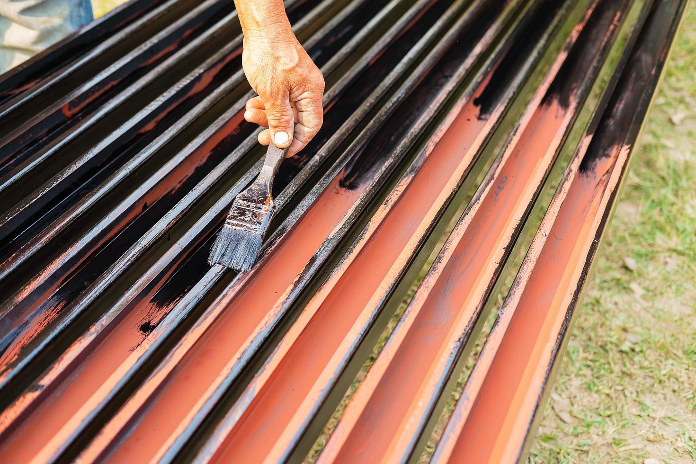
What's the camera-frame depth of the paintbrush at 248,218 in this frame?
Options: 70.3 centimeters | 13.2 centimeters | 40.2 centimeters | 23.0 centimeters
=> 70.3 centimeters
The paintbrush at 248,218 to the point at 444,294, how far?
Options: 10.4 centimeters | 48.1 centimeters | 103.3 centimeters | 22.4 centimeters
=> 22.4 centimeters
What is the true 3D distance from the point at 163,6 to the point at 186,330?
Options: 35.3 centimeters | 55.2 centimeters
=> 55.2 centimeters
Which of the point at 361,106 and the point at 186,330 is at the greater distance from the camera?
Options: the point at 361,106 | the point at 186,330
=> the point at 361,106
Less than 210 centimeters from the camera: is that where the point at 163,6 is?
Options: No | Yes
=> Yes
